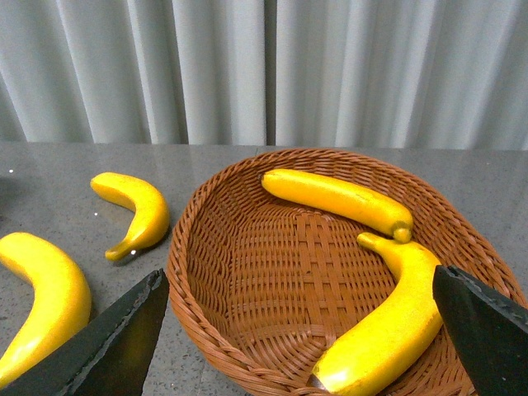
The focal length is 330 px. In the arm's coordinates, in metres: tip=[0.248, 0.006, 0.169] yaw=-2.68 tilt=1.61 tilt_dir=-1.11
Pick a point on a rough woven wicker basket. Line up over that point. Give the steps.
Rough woven wicker basket: at (272, 276)
Where the gripper would land: below the picture
Gap right in the picture ≈ -0.004 m
Gap up in the picture ≈ 0.161 m
Picture right, in the arm's axes = (cos(yaw), sin(yaw)) = (cos(-2.68), sin(-2.68)) = (-0.895, -0.445)
Picture up, in the arm's axes = (-sin(yaw), cos(yaw)) = (0.445, -0.895)
Move = gap right * picture right + gap up * picture up = -0.004 * (-0.895, -0.445) + 0.161 * (0.445, -0.895) = (0.075, -0.142) m
Target = tip + move = (0.248, 0.006) + (0.075, -0.142) = (0.323, -0.136) m
Length of the move = sqrt(0.075^2 + (-0.142)^2) = 0.161 m
Lined up before the move (within 0.02 m)? 0.161 >= 0.02, so no
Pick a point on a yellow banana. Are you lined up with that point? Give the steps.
Yellow banana: at (352, 201)
Where the gripper would land: below the picture
Gap right in the picture ≈ 0.085 m
Gap up in the picture ≈ 0.241 m
Picture right, in the arm's axes = (cos(yaw), sin(yaw)) = (cos(-2.68), sin(-2.68)) = (-0.895, -0.445)
Picture up, in the arm's axes = (-sin(yaw), cos(yaw)) = (0.445, -0.895)
Move = gap right * picture right + gap up * picture up = 0.085 * (-0.895, -0.445) + 0.241 * (0.445, -0.895) = (0.031, -0.254) m
Target = tip + move = (0.248, 0.006) + (0.031, -0.254) = (0.279, -0.248) m
Length of the move = sqrt(0.031^2 + (-0.254)^2) = 0.256 m
Lined up (within 0.02 m)? 0.256 >= 0.02, so no
